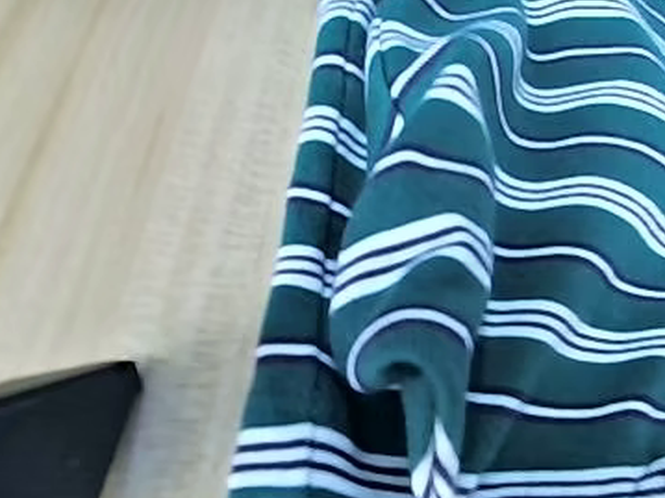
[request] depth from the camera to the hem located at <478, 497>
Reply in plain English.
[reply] The hem located at <478, 497> sits about 9.6 cm away.
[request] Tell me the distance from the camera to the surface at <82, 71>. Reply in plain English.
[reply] The surface at <82, 71> sits about 13.9 cm away.
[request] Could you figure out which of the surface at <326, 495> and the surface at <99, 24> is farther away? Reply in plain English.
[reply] The more distant is the surface at <99, 24>.
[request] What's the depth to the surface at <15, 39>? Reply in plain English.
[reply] Maybe 13.9 cm.
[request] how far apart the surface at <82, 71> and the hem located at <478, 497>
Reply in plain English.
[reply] Just about 12.6 cm.
